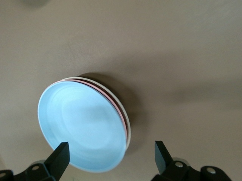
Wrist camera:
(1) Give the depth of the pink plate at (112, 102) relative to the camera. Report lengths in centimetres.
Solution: 24.4
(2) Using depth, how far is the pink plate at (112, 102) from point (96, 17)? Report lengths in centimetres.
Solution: 15.0
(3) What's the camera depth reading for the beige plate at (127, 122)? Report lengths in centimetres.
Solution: 26.4
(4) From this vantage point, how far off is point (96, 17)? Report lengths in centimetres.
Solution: 25.2
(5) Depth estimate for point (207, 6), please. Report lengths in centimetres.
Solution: 19.5
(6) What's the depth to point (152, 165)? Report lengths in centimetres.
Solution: 31.2
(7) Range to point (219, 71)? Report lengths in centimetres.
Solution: 21.6
